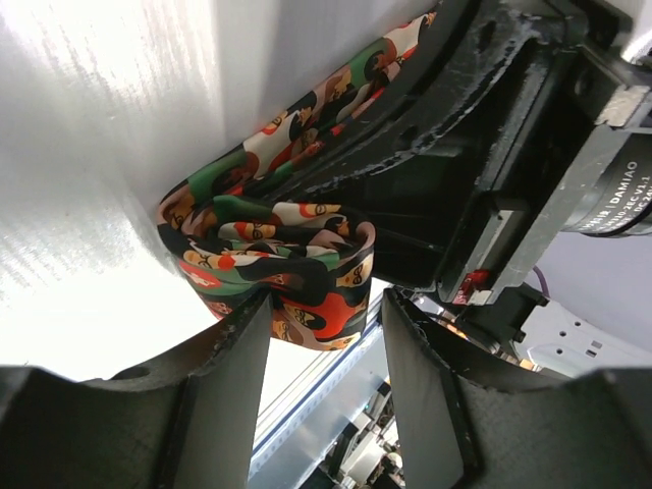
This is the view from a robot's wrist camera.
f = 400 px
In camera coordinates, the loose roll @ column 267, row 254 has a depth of 13 centimetres.
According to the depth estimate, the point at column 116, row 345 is 16 centimetres from the camera.
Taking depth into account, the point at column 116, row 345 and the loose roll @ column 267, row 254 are 8 centimetres apart.
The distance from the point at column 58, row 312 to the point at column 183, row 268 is 4 centimetres.
